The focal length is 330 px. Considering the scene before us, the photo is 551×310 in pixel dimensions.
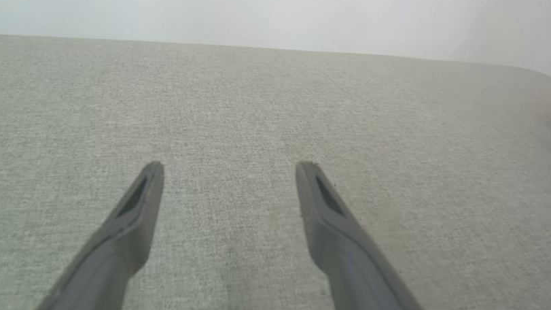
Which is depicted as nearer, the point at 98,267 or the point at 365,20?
the point at 98,267

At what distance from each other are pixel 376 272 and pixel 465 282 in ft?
0.477

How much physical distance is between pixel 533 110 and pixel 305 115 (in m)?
0.285

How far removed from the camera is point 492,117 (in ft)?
1.132

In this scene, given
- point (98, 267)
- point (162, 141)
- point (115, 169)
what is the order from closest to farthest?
point (98, 267) → point (115, 169) → point (162, 141)

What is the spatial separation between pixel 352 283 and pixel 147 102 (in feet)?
0.681

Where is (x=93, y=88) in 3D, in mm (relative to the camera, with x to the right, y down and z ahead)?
(-138, -51, 233)

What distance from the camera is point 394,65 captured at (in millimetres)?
420

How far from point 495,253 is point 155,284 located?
0.191 m

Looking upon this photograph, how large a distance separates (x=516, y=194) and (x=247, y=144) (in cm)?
19.4

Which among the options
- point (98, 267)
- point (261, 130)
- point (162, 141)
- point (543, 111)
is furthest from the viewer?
point (543, 111)

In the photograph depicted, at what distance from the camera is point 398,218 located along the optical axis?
20.3 centimetres

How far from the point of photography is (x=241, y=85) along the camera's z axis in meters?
0.286

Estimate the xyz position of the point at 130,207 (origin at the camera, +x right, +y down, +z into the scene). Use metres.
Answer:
(-0.039, 0.014, 0.084)

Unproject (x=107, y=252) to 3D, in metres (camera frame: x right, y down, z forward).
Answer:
(-0.038, 0.022, 0.068)

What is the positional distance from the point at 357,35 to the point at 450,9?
19.1 centimetres

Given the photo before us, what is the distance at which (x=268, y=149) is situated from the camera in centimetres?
22.1

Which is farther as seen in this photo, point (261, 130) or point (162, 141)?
point (261, 130)

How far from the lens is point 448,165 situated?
25.6cm

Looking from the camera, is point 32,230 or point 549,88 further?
point 549,88

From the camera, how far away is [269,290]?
14.9cm

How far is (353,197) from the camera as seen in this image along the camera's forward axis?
206 mm

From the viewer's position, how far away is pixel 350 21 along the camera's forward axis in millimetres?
598
